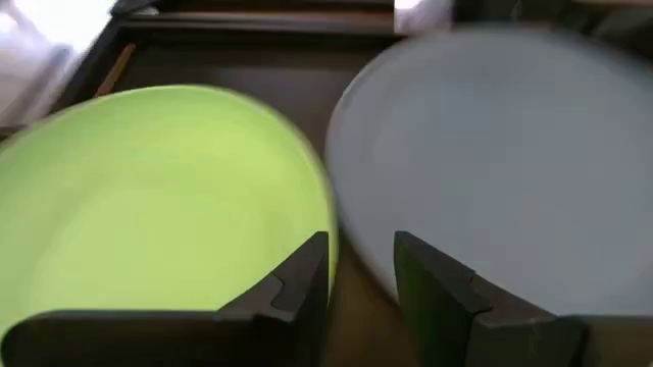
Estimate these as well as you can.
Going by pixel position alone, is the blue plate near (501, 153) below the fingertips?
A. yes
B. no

B.

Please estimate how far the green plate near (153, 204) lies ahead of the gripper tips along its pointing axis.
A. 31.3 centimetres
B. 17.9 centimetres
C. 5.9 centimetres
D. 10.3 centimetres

D.

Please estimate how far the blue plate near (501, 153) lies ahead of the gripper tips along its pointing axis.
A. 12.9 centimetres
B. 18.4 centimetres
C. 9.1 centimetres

A.

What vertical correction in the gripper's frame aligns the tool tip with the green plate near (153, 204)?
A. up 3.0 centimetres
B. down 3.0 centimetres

B.

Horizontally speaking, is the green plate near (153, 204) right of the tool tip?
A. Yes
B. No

B.

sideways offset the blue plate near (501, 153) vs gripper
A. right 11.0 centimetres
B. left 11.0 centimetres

A.

